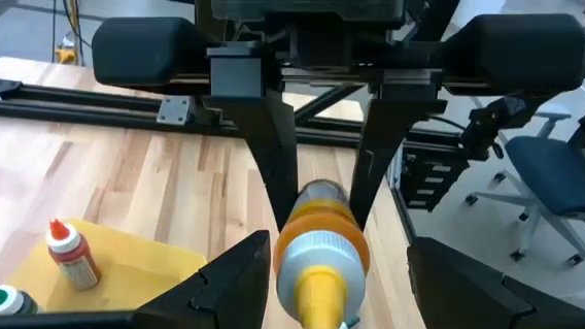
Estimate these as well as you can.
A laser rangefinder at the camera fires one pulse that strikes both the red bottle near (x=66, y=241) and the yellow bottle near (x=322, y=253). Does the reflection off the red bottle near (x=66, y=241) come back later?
Yes
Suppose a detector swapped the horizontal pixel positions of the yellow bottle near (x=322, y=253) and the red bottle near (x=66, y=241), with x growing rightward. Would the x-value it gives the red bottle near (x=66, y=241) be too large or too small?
Too large
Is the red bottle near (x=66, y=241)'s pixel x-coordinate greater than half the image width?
No
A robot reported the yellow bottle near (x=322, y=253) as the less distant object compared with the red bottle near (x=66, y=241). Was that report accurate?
Yes
